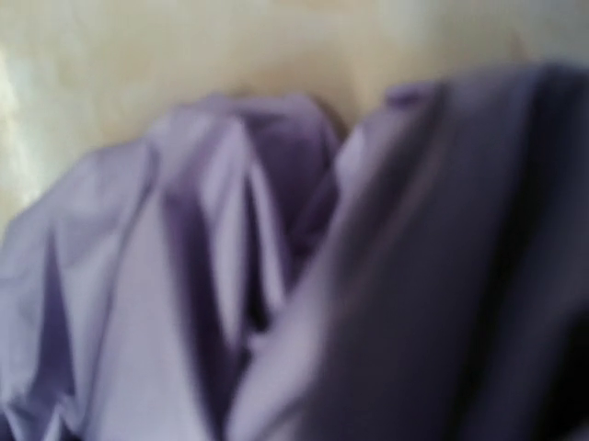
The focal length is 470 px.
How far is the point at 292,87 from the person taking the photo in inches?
3.20

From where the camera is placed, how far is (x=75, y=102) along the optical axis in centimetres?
7.9

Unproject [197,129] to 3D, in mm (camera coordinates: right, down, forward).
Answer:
(-15, -15, 75)

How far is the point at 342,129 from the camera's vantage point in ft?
0.274

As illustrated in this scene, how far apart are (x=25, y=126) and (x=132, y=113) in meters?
0.021

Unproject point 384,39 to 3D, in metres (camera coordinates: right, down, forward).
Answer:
(0.017, -0.033, 0.080)

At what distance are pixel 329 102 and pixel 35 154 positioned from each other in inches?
2.16

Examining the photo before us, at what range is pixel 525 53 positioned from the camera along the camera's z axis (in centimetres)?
8.2

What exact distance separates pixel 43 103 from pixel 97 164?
0.017m

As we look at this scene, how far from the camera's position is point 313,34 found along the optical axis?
7.9cm

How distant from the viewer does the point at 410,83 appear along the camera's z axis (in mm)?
82

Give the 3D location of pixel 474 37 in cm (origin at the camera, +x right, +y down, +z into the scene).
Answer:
(3.5, -3.4, 8.1)

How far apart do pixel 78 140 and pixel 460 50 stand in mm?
72

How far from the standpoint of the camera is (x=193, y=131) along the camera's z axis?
75mm

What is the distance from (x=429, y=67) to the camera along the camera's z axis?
0.269 feet

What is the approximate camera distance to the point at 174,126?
3.09 inches

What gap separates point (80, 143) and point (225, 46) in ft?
0.103

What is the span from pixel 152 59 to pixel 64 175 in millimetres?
26
